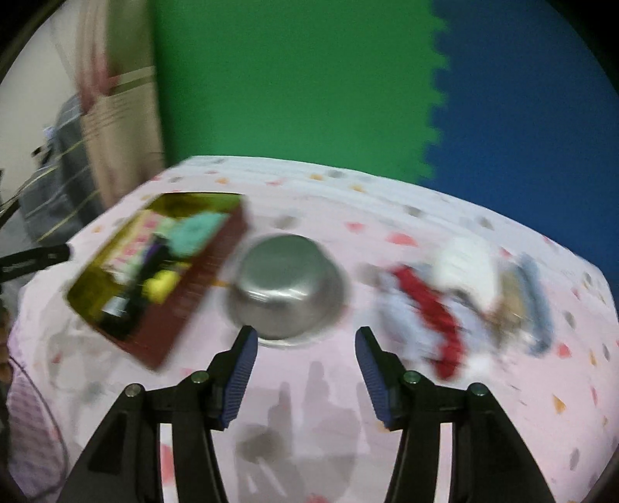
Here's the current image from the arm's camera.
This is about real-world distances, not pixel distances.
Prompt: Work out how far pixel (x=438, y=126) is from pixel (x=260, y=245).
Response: roughly 37.5 cm

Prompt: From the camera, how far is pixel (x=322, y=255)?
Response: roughly 22.4 cm

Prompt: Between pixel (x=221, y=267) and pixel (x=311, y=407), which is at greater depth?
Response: pixel (x=221, y=267)

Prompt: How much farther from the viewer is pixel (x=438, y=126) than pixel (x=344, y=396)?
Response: roughly 15.4 cm

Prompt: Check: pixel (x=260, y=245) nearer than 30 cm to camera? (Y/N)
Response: Y

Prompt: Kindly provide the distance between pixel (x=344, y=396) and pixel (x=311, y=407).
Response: roughly 2.8 cm

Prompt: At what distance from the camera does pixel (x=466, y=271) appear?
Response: roughly 18.1 cm

